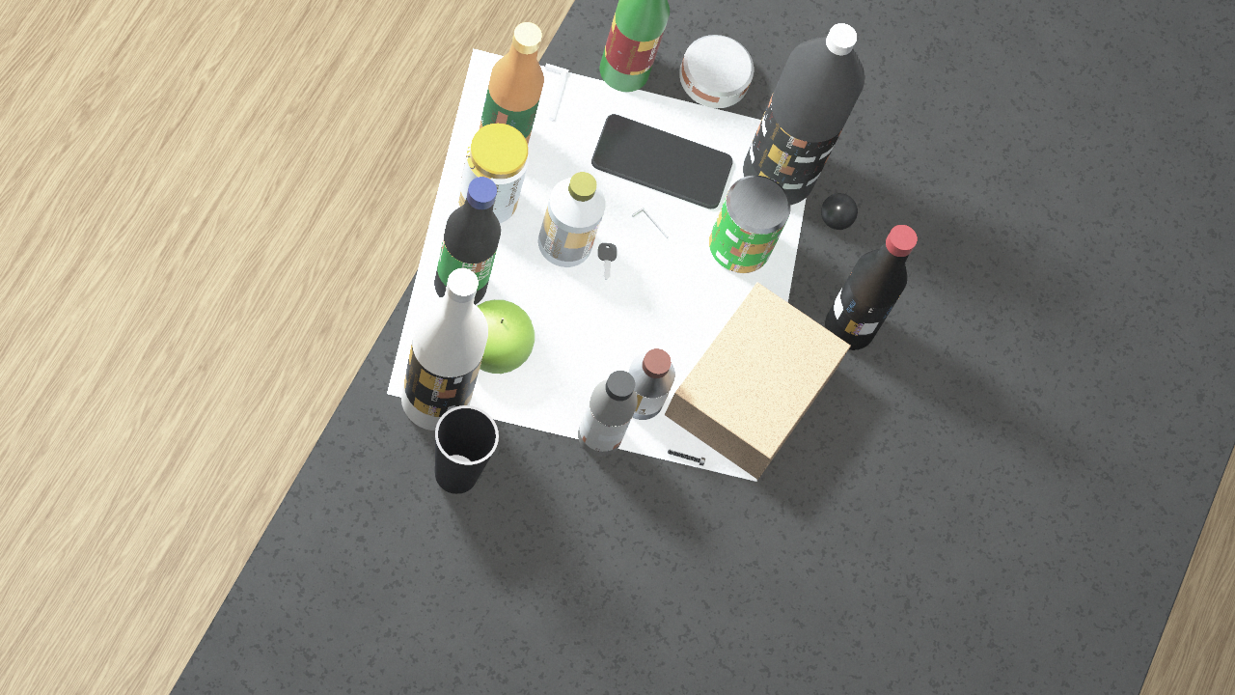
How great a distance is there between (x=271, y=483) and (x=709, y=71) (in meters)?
1.033

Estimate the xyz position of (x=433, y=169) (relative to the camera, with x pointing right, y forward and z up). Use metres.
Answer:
(-0.286, 3.732, 0.277)

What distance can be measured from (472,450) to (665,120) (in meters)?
0.497

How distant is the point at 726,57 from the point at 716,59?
0.040 ft

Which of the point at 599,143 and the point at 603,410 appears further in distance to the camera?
the point at 599,143

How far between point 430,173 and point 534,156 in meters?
0.960

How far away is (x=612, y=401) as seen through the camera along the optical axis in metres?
2.537

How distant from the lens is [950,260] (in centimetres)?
282.3

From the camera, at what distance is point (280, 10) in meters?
3.804

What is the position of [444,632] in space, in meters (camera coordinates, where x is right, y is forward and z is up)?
(-0.183, 2.541, -0.302)

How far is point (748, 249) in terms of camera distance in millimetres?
2710

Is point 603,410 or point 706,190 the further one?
point 706,190

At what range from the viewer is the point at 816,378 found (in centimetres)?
265.7

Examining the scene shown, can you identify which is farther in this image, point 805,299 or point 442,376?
point 805,299

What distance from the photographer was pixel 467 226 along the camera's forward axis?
2545 mm

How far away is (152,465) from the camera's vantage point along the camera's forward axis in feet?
11.365

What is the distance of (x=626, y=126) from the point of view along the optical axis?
281.6cm
